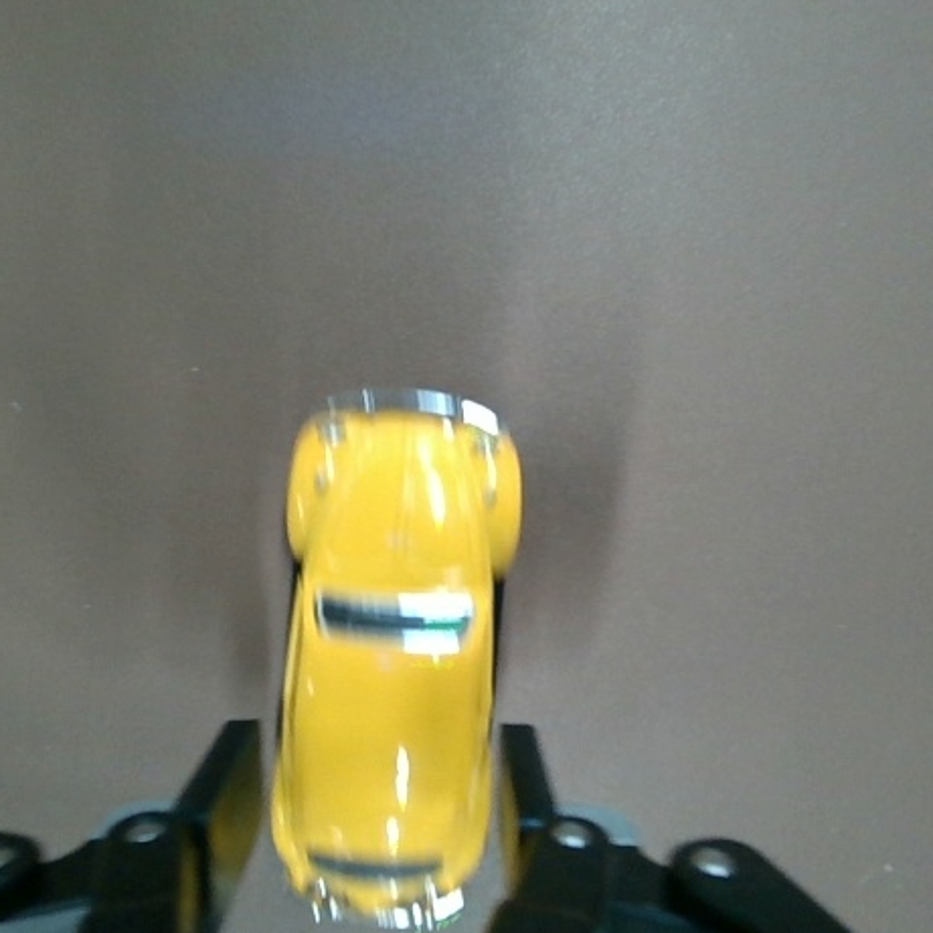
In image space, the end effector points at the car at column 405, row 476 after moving up.
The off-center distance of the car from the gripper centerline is 0.005 meters right.
